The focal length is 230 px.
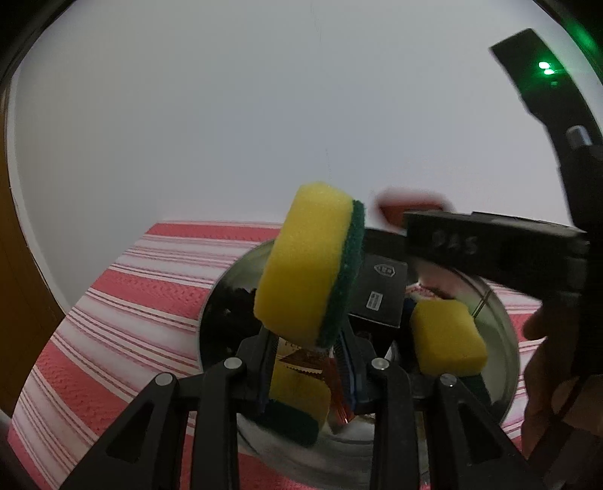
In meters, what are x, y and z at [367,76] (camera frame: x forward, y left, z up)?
(0.240, -0.091, 0.253)

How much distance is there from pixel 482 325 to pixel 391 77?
12.92 inches

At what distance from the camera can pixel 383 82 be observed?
24.2 centimetres

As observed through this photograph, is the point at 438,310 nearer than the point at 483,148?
Yes

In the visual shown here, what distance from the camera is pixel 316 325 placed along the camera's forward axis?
7.5 cm

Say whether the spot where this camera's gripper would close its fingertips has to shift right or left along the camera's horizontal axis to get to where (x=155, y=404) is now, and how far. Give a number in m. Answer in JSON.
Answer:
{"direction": "left", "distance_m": 0.046}

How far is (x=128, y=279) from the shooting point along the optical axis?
0.867 feet

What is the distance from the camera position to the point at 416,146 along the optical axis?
0.957 ft

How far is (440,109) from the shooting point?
250mm

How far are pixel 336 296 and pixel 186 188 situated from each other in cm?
38.3

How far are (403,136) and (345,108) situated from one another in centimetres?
9.6

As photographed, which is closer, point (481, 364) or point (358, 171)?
point (481, 364)

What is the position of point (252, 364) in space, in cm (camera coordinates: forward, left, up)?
(7.9, 1.8, -3.9)

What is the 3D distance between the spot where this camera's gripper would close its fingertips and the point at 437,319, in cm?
9.6

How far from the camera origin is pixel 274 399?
0.10 metres

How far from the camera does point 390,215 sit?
132 millimetres

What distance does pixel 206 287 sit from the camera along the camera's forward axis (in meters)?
0.26

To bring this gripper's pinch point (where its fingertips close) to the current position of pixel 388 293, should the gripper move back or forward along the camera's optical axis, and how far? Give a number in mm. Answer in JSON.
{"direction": "forward", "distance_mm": 35}

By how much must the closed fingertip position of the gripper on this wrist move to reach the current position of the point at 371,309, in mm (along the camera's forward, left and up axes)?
(23, -48, 1)

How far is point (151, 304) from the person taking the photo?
22.9 centimetres

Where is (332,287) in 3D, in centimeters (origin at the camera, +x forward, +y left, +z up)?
(7.4, -1.0, -0.9)

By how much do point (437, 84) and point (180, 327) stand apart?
0.46m

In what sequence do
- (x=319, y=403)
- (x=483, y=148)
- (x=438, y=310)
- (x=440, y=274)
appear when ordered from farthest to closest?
1. (x=483, y=148)
2. (x=440, y=274)
3. (x=438, y=310)
4. (x=319, y=403)

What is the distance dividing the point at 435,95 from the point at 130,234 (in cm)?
64.8

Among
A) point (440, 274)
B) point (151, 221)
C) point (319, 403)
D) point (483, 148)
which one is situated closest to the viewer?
point (319, 403)

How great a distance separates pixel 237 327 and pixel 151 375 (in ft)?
0.33

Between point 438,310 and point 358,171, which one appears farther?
point 358,171
